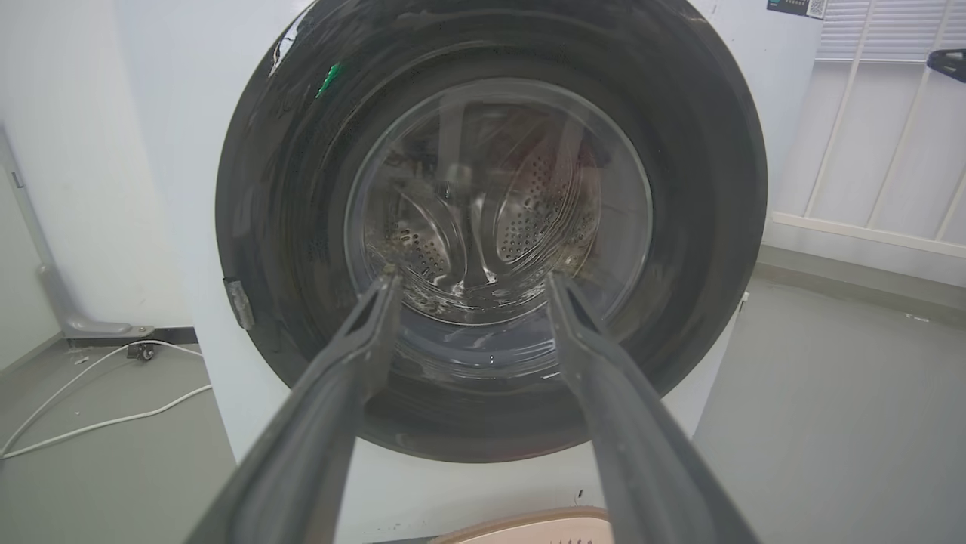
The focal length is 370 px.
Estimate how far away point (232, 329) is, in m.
0.365
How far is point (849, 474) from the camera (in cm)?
67.6
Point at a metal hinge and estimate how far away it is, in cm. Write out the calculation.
Position in the image: (241, 302)
Endpoints: (232, 279), (248, 330)
Size in pixels = √((248 - 232)² + (330 - 279)²) = 53 px
Real size ≈ 4.7 cm
Depth = focal length · real size / size in pixels = 370 · 4.7 / 53 = 32.8 cm
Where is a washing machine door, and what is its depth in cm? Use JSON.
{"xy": [701, 227], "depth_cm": 35.3}
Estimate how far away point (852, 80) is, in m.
1.228
